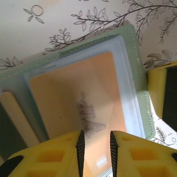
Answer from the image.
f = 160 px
<question>The card holder at <134, 55>: how far in front of the fingers, along the direction the hand points? [millimetres] Leave out the unit.</question>
<answer>52</answer>
<question>Please report the left/right offset of the card holder at <134, 55> from the gripper. [millimetres] Leave out the unit. Positive means right.</question>
<answer>+29</answer>
<question>How far apart sideways are the gripper tips and the orange card at <76, 87>, and in what direction? [millimetres] Leave out the unit. Positive means right.</question>
<answer>-13</answer>
<question>How much approach distance remains between the fingertips and the orange card at <76, 87>? [millimetres] Leave out the unit.</question>
<answer>20</answer>
<question>My hand camera: how far up or down to the card holder at <134, 55> from my aim? [millimetres] Leave out the unit. Positive means up.</question>
<answer>+35</answer>
